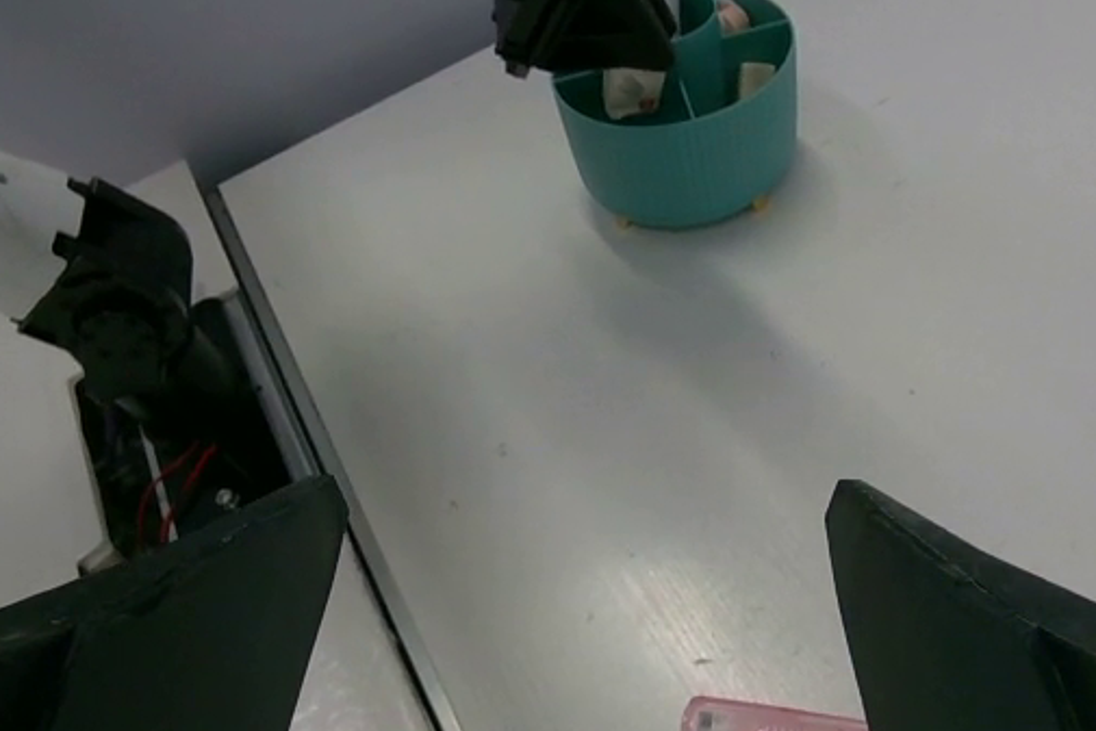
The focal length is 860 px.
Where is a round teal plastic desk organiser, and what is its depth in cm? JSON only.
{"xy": [704, 161], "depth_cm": 48.9}
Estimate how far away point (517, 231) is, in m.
0.587
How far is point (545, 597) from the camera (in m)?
0.419
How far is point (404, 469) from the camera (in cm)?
48.4
